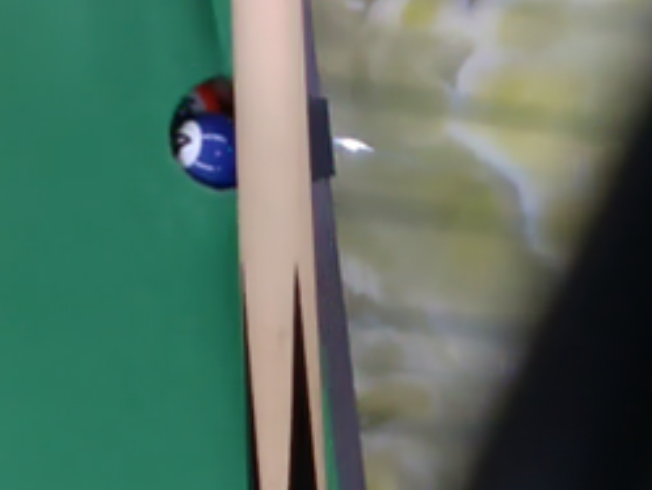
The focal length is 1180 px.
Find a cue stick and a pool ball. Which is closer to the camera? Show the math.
Cue stick: pixel (265, 226), depth ≈ 16.6 cm
Pool ball: pixel (205, 158), depth ≈ 37.3 cm
Comparison: 16.6 < 37.3
Closer to the camera: cue stick
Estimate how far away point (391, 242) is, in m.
0.442
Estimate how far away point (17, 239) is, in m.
0.368
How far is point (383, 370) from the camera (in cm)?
45.3
